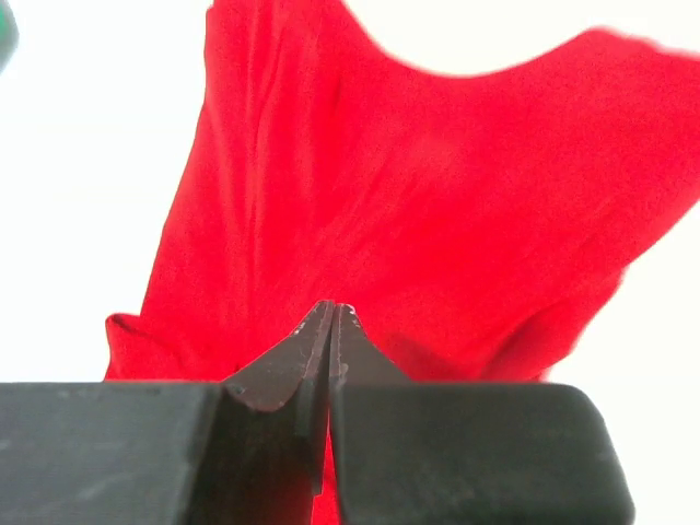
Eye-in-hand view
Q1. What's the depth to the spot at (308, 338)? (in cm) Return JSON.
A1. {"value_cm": 11.0}

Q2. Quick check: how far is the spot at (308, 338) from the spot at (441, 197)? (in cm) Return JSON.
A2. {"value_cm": 14.7}

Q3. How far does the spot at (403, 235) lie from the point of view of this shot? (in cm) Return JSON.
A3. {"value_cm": 24.0}

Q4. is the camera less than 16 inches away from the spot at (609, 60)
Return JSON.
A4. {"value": true}

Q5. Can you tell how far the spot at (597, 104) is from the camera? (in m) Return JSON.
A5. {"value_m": 0.206}

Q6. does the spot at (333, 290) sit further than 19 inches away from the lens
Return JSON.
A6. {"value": false}

